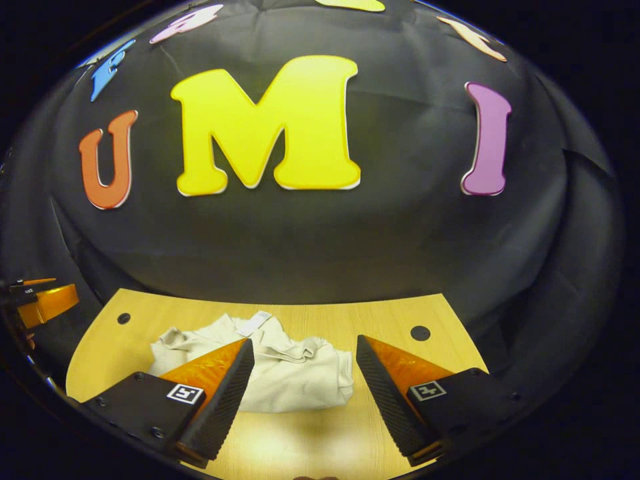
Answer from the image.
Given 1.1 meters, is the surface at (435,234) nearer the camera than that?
yes
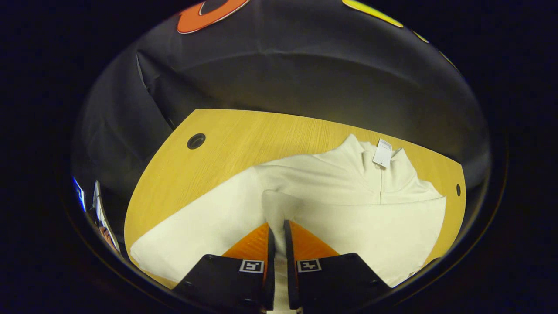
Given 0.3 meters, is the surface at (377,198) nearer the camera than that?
yes
